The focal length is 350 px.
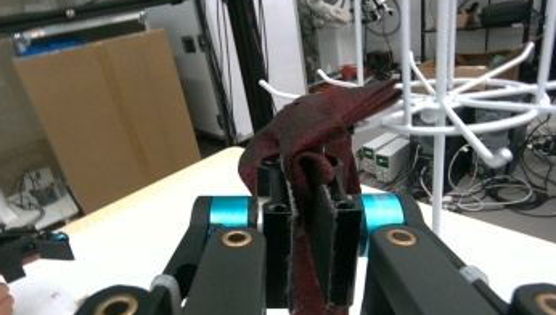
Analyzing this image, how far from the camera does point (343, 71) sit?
10.333ft

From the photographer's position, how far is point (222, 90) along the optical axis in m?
1.417

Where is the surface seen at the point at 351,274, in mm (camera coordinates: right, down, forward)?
(18, 29, 88)

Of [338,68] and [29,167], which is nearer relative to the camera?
[29,167]

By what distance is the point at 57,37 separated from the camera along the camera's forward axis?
1.875 metres

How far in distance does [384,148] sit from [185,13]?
60.16 inches

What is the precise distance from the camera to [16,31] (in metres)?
0.981

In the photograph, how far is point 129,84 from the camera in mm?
1932

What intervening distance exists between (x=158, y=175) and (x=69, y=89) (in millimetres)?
689

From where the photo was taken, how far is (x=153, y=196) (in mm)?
612

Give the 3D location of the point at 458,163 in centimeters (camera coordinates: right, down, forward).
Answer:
(85.6, 2.8, 169.7)

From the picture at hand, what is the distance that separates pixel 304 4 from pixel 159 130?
5.326 ft

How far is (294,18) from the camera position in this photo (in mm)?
2741

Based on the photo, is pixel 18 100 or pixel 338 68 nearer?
pixel 18 100

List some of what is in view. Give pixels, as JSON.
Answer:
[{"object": "band", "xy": [317, 130]}, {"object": "rack", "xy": [473, 98]}]

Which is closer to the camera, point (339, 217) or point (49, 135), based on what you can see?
point (339, 217)

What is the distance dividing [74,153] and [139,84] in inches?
20.37

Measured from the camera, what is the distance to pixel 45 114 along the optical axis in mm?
1680
